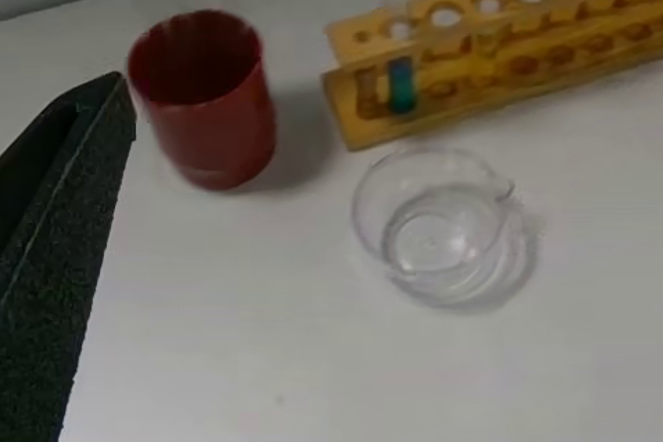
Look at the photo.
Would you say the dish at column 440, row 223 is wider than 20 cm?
No
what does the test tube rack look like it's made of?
wood, by the look of it
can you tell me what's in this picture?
a red cup, a clear beaker-like container and a yellowish-brown rack holding a tube with blue-green contents sit on a white surface, with a dark gripper finger at the left edge.
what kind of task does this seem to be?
handling lab containers on a table
